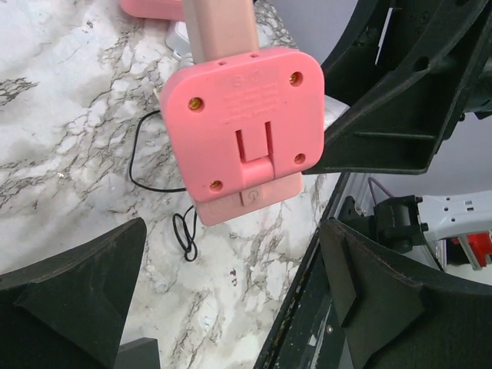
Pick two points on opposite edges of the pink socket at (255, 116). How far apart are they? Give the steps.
True span ≈ 6.4 cm
Opposite edges: (171, 142), (323, 96)
Span in the image = √((323 − 171)² + (142 − 96)²) = 159 px
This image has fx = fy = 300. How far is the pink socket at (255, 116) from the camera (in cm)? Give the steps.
Depth = focal length × true span ÷ span in the image = 300 × 6.4 ÷ 159 = 12.1 cm
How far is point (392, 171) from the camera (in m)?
0.185
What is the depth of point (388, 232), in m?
0.488
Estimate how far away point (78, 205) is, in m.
0.271
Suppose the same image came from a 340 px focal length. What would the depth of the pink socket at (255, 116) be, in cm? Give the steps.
Depth = focal length × true span ÷ span in the image = 340 × 6.4 ÷ 159 = 13.7 cm
